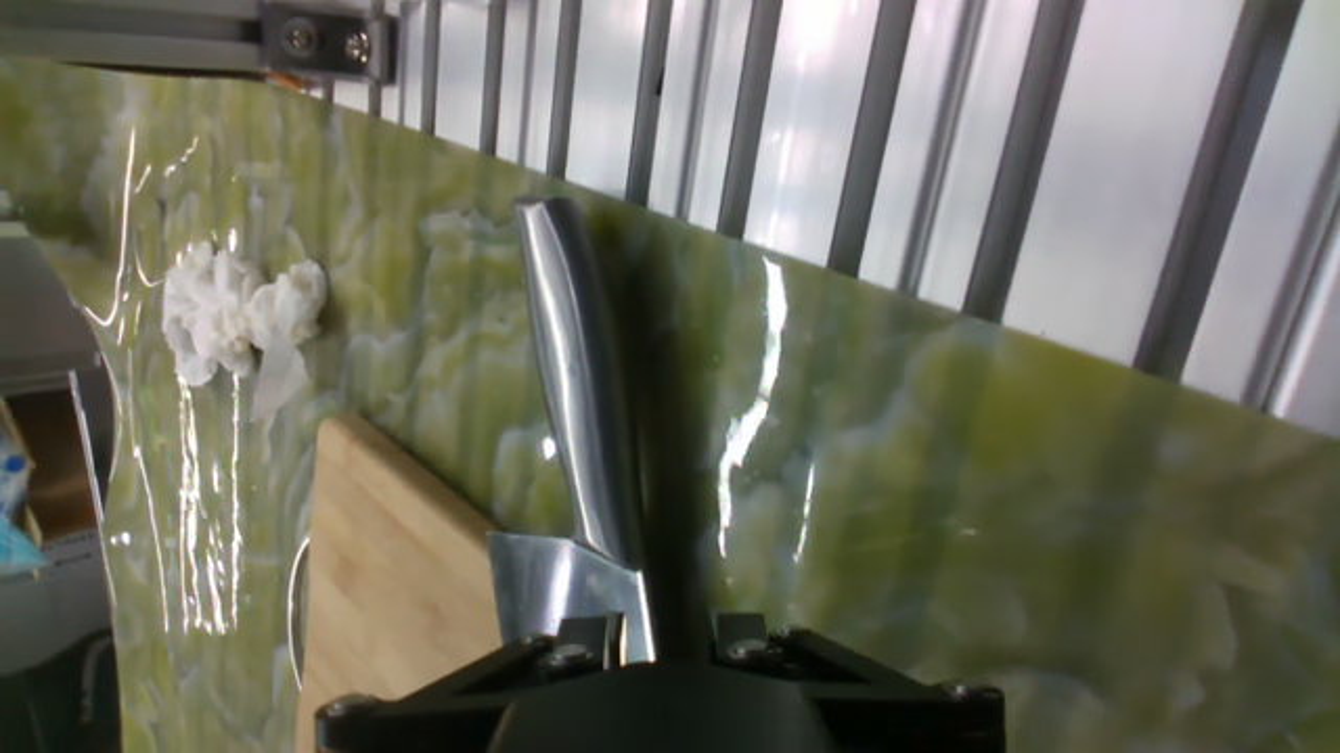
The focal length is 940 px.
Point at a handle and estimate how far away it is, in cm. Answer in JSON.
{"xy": [566, 293], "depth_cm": 28.7}
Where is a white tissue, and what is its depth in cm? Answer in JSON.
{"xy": [231, 314], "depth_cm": 48.4}
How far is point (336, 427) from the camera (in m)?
0.42
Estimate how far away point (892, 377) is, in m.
0.24
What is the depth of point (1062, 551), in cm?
21.5
